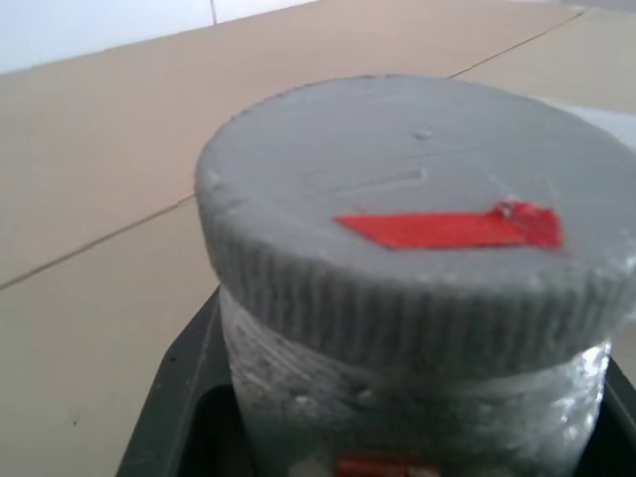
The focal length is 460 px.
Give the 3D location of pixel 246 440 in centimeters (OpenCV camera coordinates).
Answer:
(-1.0, 2.9, 6.5)

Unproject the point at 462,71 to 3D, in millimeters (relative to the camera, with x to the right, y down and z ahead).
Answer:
(132, -153, 408)

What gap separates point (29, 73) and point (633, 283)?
0.573 meters

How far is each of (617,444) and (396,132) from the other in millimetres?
53

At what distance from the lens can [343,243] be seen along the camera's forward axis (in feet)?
0.160

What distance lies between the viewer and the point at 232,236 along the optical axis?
0.052 m

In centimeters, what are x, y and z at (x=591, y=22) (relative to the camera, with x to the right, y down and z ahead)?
(34.1, -27.0, 54.6)

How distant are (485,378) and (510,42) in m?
0.520

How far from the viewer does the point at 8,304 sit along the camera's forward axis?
0.193 metres

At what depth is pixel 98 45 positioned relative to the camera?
53.2cm

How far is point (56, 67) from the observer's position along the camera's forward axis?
0.489 m

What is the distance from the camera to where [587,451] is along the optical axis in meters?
0.065

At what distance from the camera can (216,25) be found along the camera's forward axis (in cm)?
62.2

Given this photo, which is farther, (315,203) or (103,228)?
(103,228)

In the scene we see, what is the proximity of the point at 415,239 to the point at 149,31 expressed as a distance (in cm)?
62.1

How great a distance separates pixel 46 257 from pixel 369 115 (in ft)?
0.685

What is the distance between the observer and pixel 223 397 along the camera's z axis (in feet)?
0.207

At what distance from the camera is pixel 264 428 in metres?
0.061

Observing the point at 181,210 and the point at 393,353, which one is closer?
the point at 393,353
